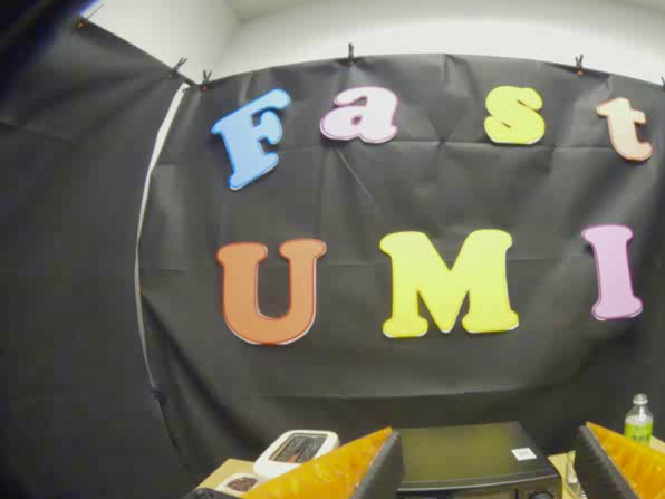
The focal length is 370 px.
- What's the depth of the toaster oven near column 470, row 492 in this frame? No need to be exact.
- About 33 cm.
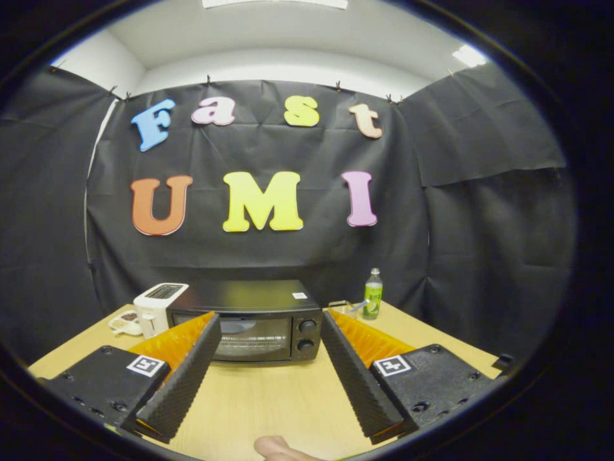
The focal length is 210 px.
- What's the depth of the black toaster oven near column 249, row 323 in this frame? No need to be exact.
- About 37 cm.
